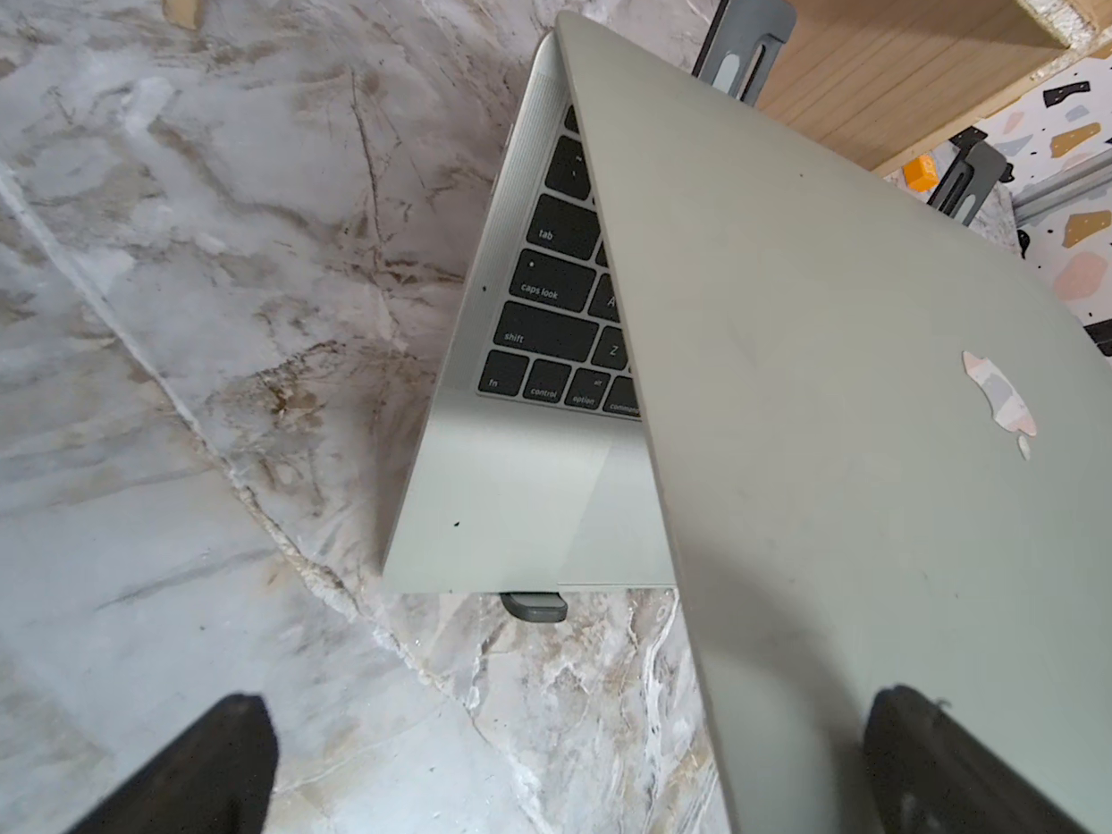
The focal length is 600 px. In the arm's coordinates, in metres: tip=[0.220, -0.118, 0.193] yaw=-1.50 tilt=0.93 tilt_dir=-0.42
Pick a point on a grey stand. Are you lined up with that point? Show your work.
Grey stand: at (743, 42)
Going straight down, the gripper lands at: (327, 647)
Gap right in the picture ≈ 0.082 m
Gap up in the picture ≈ 0.190 m
Picture right, in the arm's axes = (cos(yaw), sin(yaw)) = (cos(-1.50), sin(-1.50)) = (0.071, -0.997)
Picture up, in the arm's axes = (-sin(yaw), cos(yaw)) = (0.997, 0.071)
Move = gap right · picture right + gap up · picture up = 0.082 · (0.071, -0.997) + 0.190 · (0.997, 0.071) = (0.195, -0.068) m
Goal = tip + move = (0.220, -0.118) + (0.195, -0.068) = (0.415, -0.186) m
Distance to move = √(0.195² + (-0.068)²) = 0.207 m
Lined up (within 0.02 m)? 0.207 ≥ 0.02, so no
